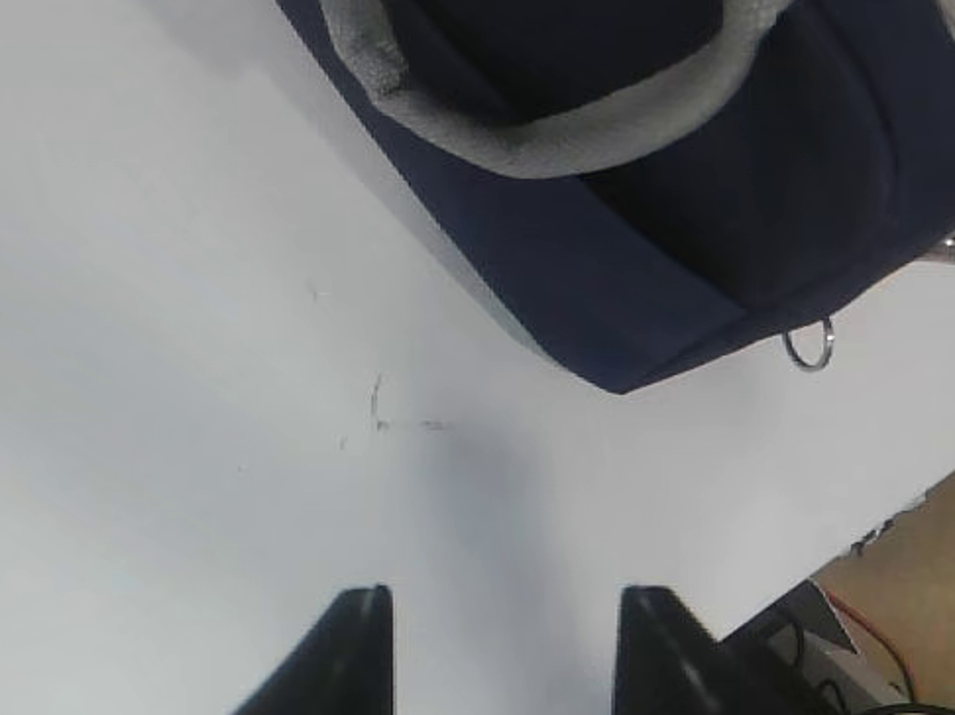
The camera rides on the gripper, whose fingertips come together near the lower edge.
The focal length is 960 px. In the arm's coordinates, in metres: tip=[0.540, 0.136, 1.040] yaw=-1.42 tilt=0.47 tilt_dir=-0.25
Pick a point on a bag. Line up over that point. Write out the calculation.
Bag: at (647, 181)
Where the gripper would land: (370, 534)
Gap right in the picture ≈ 0.063 m
Gap up in the picture ≈ 0.104 m
Picture right, in the arm's axes = (cos(yaw), sin(yaw)) = (cos(-1.42), sin(-1.42)) = (0.150, -0.989)
Picture up, in the arm's axes = (-sin(yaw), cos(yaw)) = (0.989, 0.150)
Move = gap right × picture right + gap up × picture up = 0.063 × (0.150, -0.989) + 0.104 × (0.989, 0.150) = (0.112, -0.047) m
Goal = tip + move = (0.540, 0.136) + (0.112, -0.047) = (0.652, 0.089) m
Distance to move = √(0.112² + (-0.047)²) = 0.121 m
Lined up already (within 0.02 m)? 0.121 ≥ 0.02, so no
